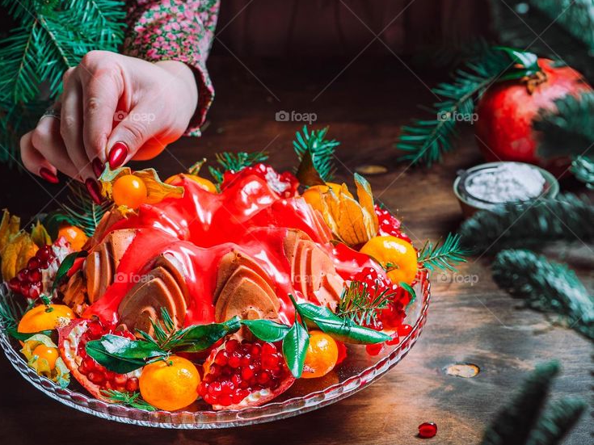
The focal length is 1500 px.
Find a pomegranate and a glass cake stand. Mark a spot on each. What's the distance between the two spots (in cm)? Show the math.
Pomegranate: at (243, 375), depth ≈ 104.0 cm
Glass cake stand: at (249, 416), depth ≈ 102.5 cm
Offset in the image plane ≈ 2.6 cm
Depth offset = 104.0 - 102.5 = 1.5 cm
Straight-line distance = √(offset in the image plane² + depth offset²) = √(2.6² + 1.5²) = 3.0 cm
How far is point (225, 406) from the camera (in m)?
1.030
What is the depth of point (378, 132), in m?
1.539
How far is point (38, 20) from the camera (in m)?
1.312
